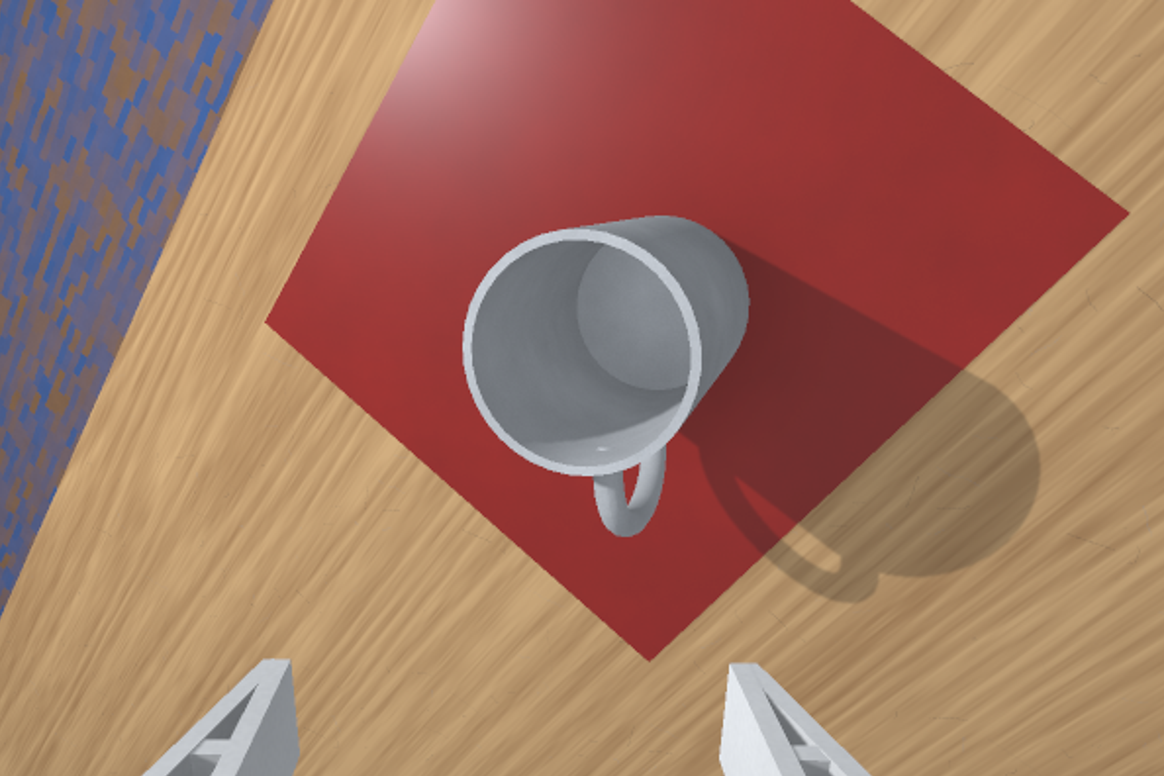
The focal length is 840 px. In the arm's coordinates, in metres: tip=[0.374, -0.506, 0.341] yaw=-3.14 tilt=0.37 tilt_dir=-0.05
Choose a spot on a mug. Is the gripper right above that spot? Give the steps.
Mug: at (604, 349)
Where the gripper would land: (750, 350)
Offset right in the picture ≈ -0.059 m
Offset up in the picture ≈ -0.004 m
Picture right, in the arm's axes = (cos(yaw), sin(yaw)) = (cos(-3.14), sin(-3.14)) = (-1.000, -0.002)
Picture up, in the arm's axes = (-sin(yaw), cos(yaw)) = (0.002, -1.000)
Move = offset right × picture right + offset up × picture up = -0.059 × (-1.000, -0.002) + (-0.004) × (0.002, -1.000) = (0.059, 0.004) m
New position = tip + move = (0.374, -0.506) + (0.059, 0.004) = (0.433, -0.502) m
Length of the move = √(0.059² + 0.004²) = 0.059 m
Lined up (within 0.02 m)? 0.059 ≥ 0.02, so no
